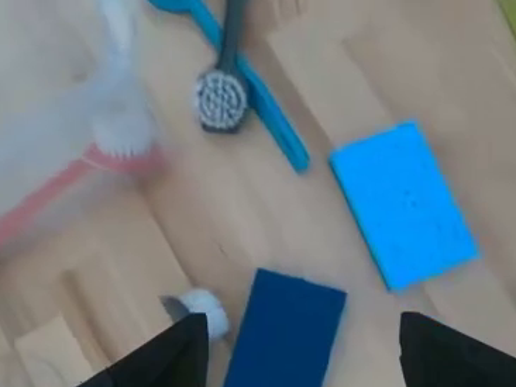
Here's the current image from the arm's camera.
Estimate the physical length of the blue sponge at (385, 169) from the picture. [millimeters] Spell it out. One hundred three millimetres.
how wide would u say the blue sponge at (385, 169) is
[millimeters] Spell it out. Sixty-four millimetres.
